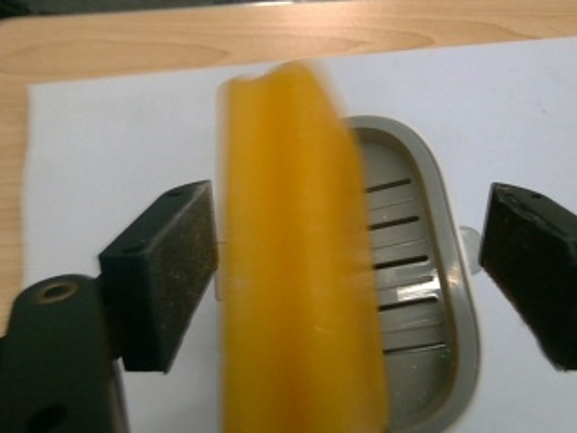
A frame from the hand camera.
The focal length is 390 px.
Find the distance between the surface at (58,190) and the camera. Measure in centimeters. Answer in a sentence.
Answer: It's roughly 20.1 centimetres from the lens.
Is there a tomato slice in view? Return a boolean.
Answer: False
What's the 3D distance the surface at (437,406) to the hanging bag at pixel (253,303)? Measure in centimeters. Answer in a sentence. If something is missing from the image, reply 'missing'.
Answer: missing
